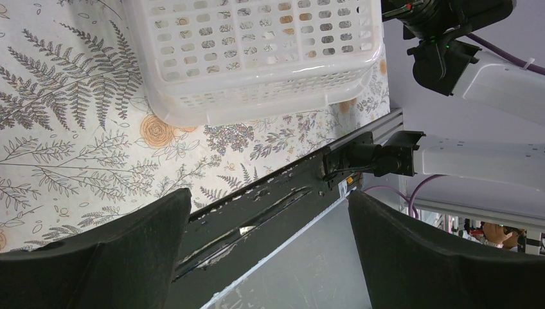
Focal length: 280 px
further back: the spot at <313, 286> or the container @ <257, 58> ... the spot at <313, 286>
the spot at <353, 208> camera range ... 140 millimetres
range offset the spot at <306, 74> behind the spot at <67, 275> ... 167 millimetres
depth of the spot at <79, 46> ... 262 millimetres
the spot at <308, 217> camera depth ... 526 millimetres
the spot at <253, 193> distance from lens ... 431 millimetres
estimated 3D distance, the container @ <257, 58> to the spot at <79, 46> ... 182 millimetres
